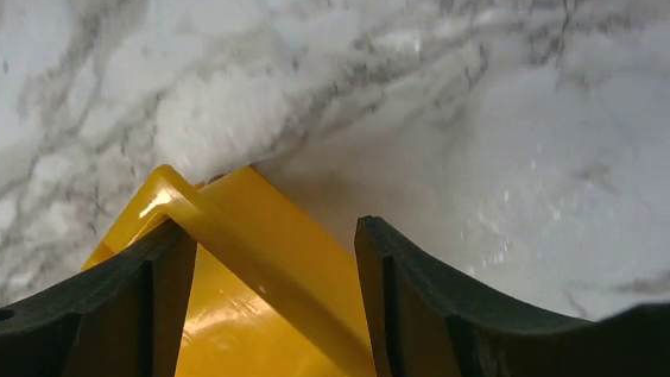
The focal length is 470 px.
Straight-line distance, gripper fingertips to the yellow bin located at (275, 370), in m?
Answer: approx. 0.104 m
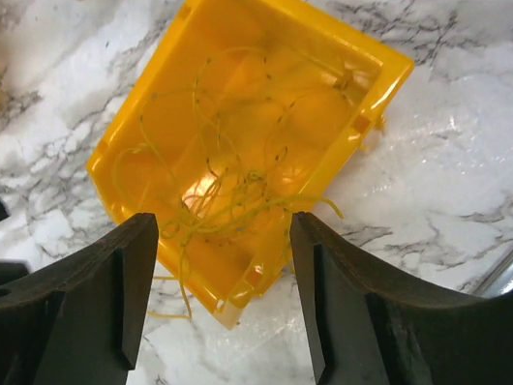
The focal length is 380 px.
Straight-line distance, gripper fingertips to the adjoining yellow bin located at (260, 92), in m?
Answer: approx. 0.139 m
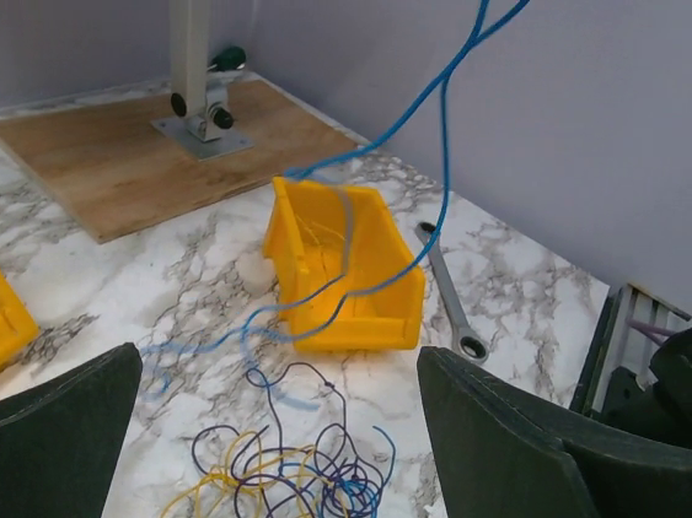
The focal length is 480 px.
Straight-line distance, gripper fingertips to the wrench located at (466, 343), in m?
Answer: approx. 0.400 m
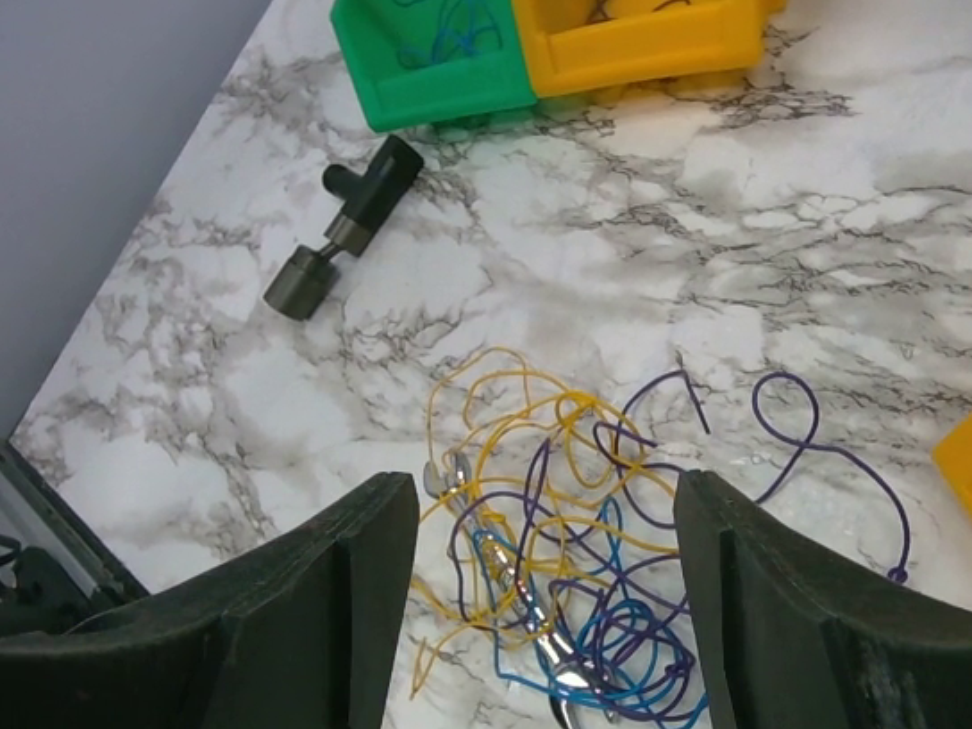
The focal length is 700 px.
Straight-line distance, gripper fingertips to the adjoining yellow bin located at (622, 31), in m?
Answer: approx. 0.268 m
